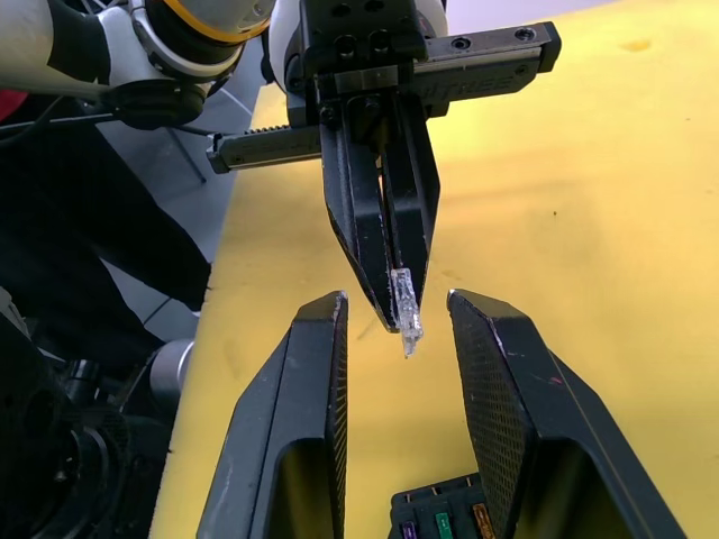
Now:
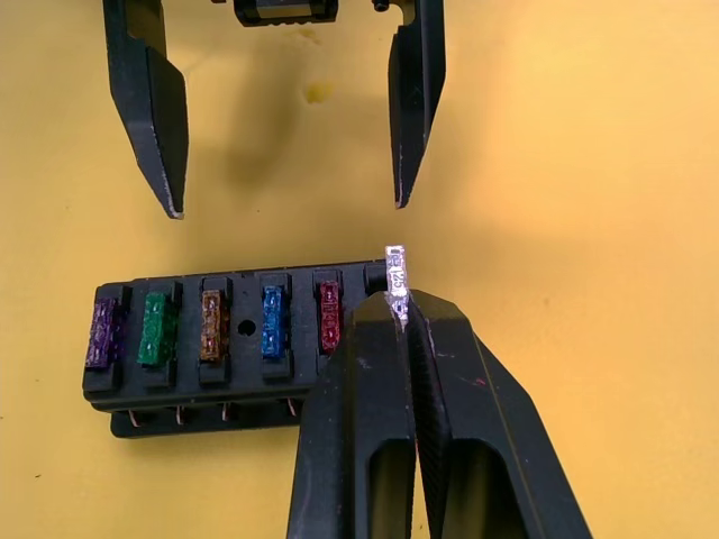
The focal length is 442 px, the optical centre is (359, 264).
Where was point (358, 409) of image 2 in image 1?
on the gripper
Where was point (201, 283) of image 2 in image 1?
[465, 498]
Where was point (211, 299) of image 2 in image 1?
[480, 510]
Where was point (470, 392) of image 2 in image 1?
on the gripper
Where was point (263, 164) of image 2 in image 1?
hidden
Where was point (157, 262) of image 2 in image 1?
[402, 477]
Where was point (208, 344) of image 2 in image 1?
out of view
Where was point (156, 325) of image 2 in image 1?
[449, 536]
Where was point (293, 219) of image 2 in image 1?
hidden
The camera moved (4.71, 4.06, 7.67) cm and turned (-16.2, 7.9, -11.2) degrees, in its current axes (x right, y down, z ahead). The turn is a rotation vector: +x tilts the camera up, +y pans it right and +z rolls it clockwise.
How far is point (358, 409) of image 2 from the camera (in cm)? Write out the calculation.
Same point in image 1: it moves with the camera, so can't triangulate
Depth by eye ≈ 6.1 cm
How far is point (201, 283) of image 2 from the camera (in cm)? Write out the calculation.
Same point in image 1: (465, 498)
Lens distortion: small
Corrected for the turn = (465, 498) rotated by (16.2, -7.9, 11.2) degrees = (365, 362)
Disparity in x = 365 − 201 = 164 px
Pixels from centre = 365 − 359 = 6 px
Depth = (focal length × move right − pixels from centre × move ahead) / disparity = (442 × 4.71 − 6 × 7.67) / 164 = (2081.82 − 46.02) / 164 = 2035.8 / 164 = 12.4 cm
